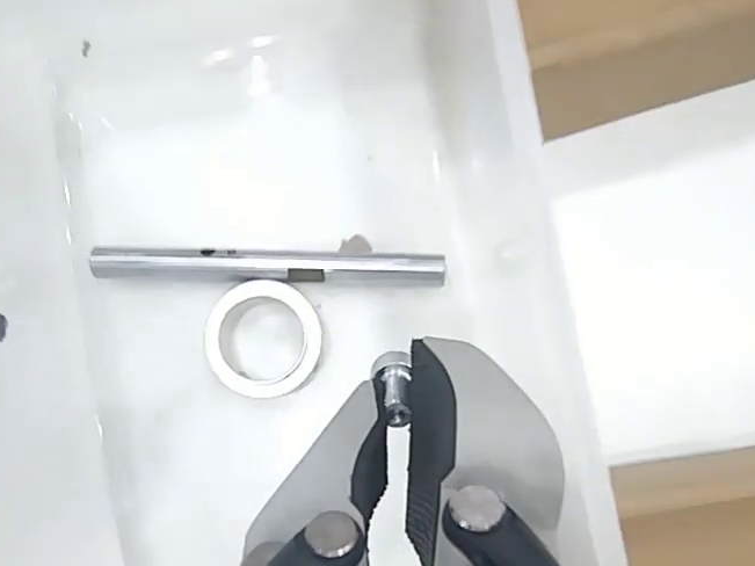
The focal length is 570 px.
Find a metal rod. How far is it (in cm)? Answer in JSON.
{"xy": [110, 261], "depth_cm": 24.4}
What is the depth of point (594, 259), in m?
0.260
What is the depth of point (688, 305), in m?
0.261
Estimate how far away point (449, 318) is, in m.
0.253
